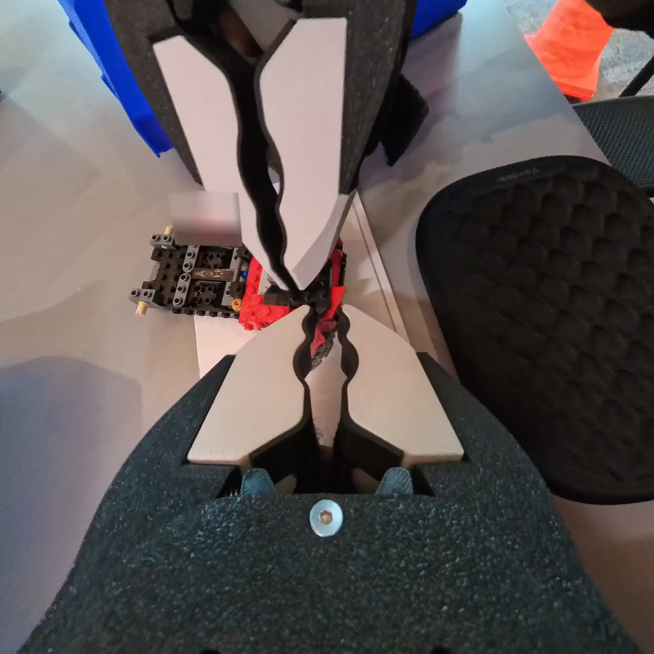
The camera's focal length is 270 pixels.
how far between the spot at <273, 331> and the spot at <47, 465>
a) 124 mm
b) 176 mm
Answer:
b
Which one is closer to the lens, the spot at <336, 416> or the spot at <273, 331>, in this image?
a) the spot at <336, 416>
b) the spot at <273, 331>
Answer:
b
the depth at the spot at <339, 333>?
a) 265 mm
b) 121 mm
Answer:
b
How far away does the spot at <633, 150> sit from the point where this was shot?
a) 479 mm
b) 2152 mm
c) 226 mm
d) 1015 mm
Answer:
c
Please tell me the depth of the spot at <249, 399> as seen from the camera.
a) 39 mm
b) 161 mm
c) 79 mm
Answer:
c
Does the spot at <507, 40> or the spot at <47, 465> sit farther from the camera?
a) the spot at <507, 40>
b) the spot at <47, 465>
Answer:
a
So how far is the spot at <336, 416> from the spot at <249, 399>?
a) 17 mm
b) 83 mm
c) 38 mm
d) 8 mm
Answer:
b
Measure the straight-line distance from the spot at <633, 150> to the spot at <339, 333>.
a) 608 mm
b) 307 mm
c) 1206 mm
Answer:
b
